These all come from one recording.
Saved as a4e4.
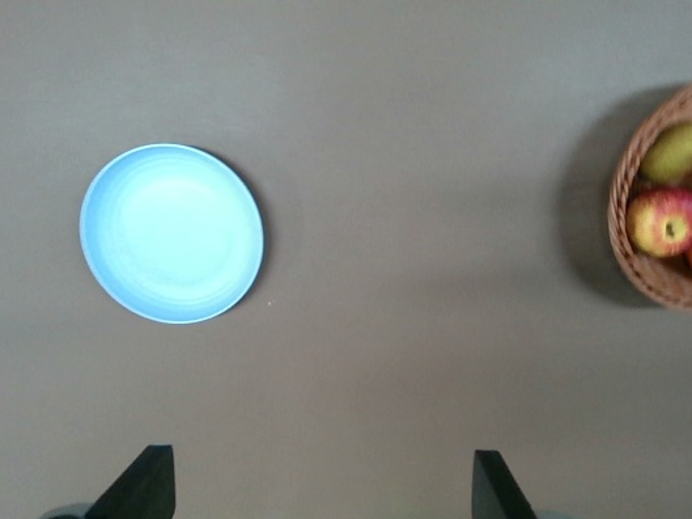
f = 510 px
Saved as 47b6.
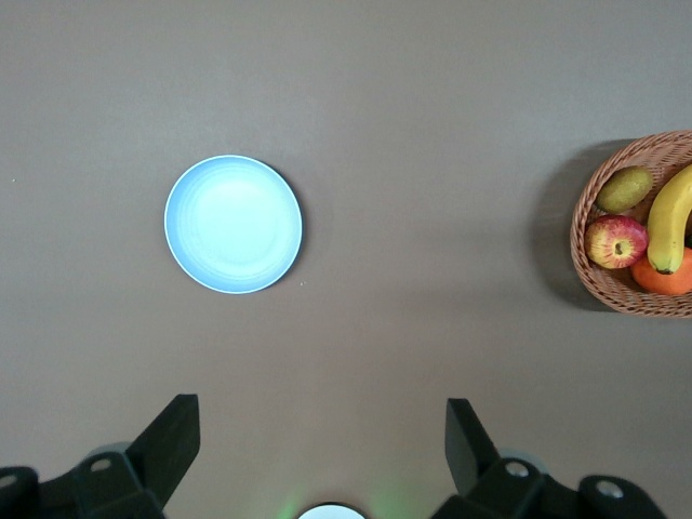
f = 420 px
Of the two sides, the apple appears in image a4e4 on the right.
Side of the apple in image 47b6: right.
